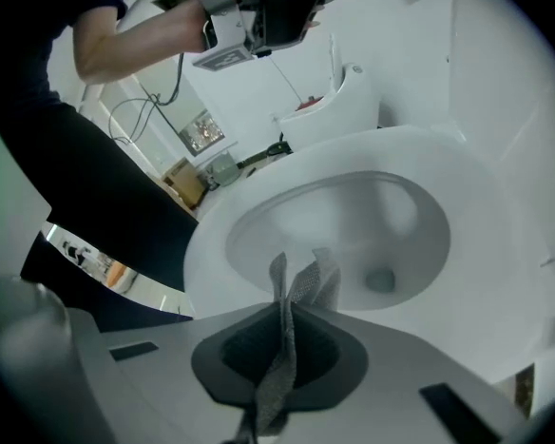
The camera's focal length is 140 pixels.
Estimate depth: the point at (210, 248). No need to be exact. 9 inches
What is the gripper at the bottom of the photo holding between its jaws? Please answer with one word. Cloth
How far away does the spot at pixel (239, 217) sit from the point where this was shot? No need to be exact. 11 inches
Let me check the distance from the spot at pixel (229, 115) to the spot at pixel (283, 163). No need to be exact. 71 inches
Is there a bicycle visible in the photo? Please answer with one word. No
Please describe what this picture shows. The picture shows a gripper holding a piece of grey material in front of a white toilet bowl, with a person in dark clothing holding a device on the left and another white fixture in the background.
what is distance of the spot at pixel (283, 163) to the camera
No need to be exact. 11 inches
